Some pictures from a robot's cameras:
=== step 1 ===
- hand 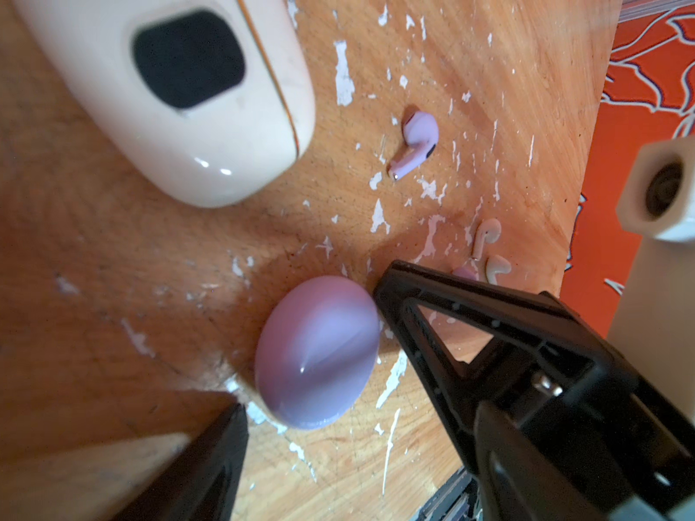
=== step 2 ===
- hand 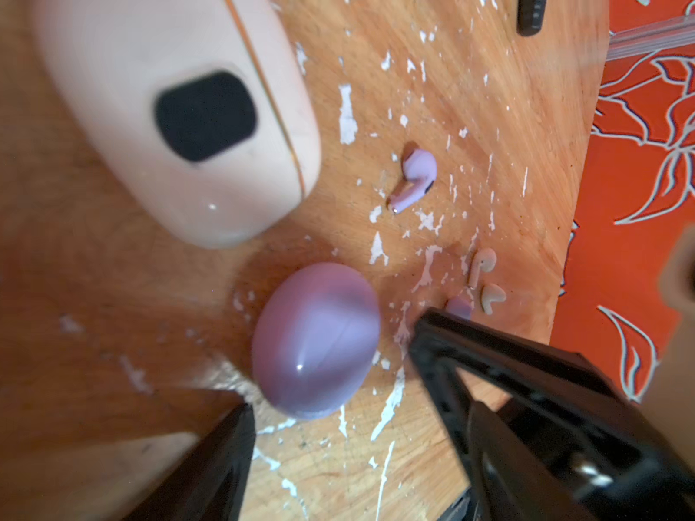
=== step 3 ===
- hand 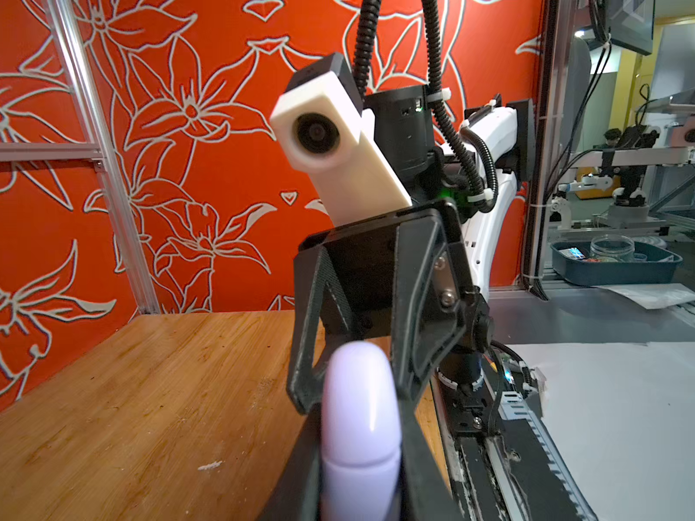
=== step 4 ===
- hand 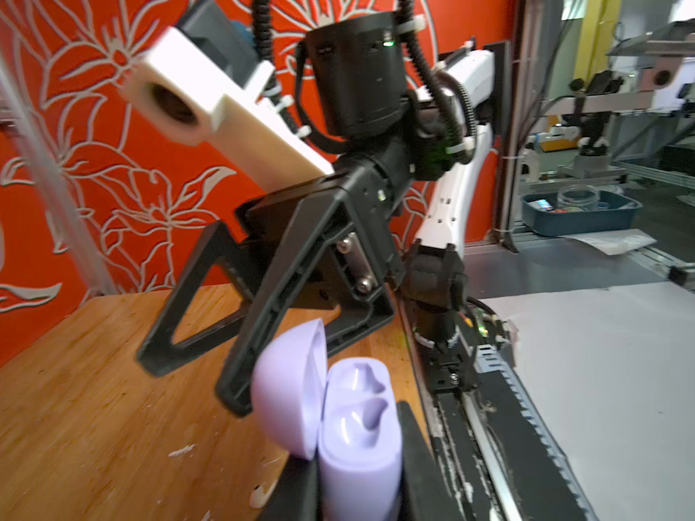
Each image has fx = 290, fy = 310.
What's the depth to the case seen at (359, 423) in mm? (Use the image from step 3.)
68
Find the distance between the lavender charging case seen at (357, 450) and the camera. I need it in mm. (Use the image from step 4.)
67
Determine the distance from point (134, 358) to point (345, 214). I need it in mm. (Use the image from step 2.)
78
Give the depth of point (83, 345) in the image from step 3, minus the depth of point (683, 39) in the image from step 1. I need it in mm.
168
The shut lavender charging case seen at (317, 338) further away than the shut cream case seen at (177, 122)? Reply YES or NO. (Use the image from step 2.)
YES.
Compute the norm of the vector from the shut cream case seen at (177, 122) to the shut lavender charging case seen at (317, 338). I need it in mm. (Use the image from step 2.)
61
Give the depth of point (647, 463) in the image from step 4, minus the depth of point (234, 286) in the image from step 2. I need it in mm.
194
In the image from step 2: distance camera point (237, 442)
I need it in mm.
83
